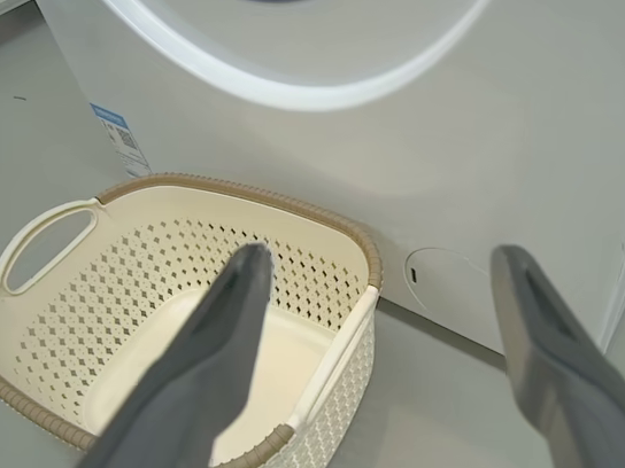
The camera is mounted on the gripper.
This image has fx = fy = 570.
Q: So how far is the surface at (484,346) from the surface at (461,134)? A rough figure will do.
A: 0.23 m
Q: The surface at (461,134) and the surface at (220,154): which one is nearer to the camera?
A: the surface at (461,134)
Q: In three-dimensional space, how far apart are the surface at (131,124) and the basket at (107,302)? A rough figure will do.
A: 0.20 m
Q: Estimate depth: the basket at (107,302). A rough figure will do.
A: 0.55 m
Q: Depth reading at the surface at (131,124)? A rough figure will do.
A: 0.62 m
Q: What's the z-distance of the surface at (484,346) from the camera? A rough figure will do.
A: 0.50 m
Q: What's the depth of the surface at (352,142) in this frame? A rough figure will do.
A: 0.42 m
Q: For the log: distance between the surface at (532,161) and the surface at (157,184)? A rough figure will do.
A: 0.34 m
